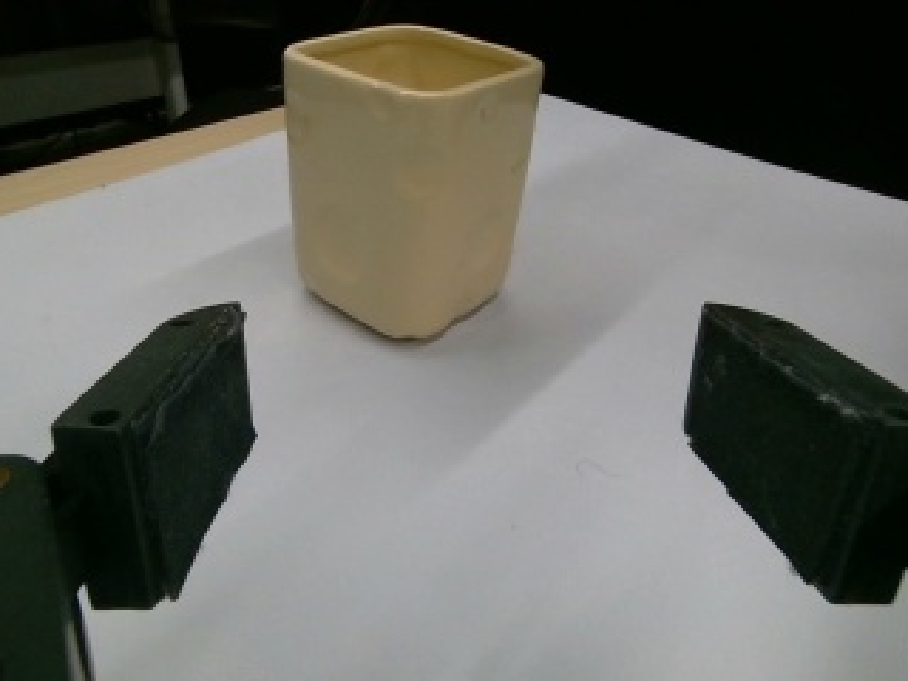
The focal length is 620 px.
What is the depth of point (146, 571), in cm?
7.2
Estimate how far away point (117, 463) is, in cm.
6.8
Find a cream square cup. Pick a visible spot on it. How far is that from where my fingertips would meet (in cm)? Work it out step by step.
Where the fingertips would meet: pixel (486, 351), depth ~ 11.2 cm
Cream square cup: pixel (412, 97), depth ~ 20.3 cm
Forward = object depth - fingertip depth = 20.3 - 11.2 = 9.1 cm
Right of the fingertips ~ -1.6 cm
Down from the fingertips ~ -8.2 cm
Distance = sqrt(forward**2 + right**2 + down**2) = sqrt(9.1**2 + (-1.6)**2 + (-8.2)**2) = 12.4 cm
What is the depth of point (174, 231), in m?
0.341
